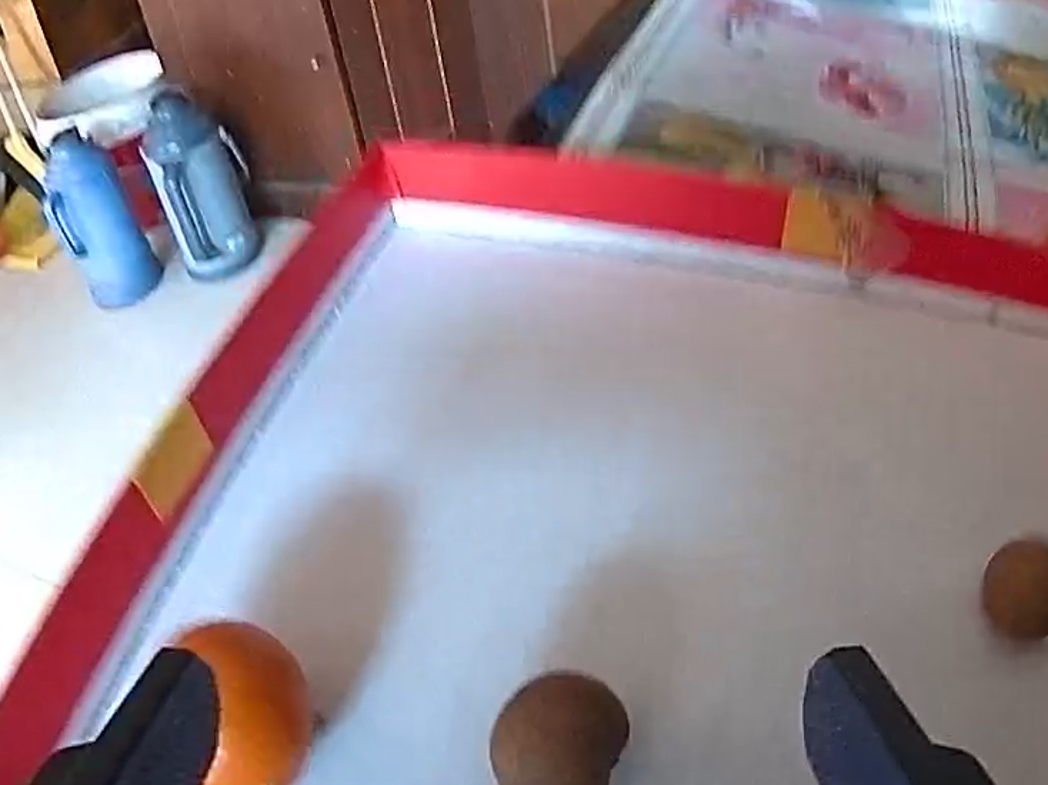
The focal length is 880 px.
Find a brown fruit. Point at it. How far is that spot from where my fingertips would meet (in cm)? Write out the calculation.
Where the fingertips would meet: at (505, 660), depth ≈ 13.1 cm
Brown fruit: at (560, 737), depth ≈ 14.4 cm
Forward = object depth - fingertip depth = 14.4 - 13.1 = 1.3 cm
Right of the fingertips ≈ 0.9 cm
Down from the fingertips ≈ 1.8 cm
Straight-line distance = sqrt(forward^2 + right^2 + down^2) = sqrt(1.3^2 + 0.9^2 + 1.8^2) = 2.4 cm
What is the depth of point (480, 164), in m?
0.261
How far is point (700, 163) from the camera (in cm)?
30.5
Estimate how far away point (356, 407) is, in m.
0.226
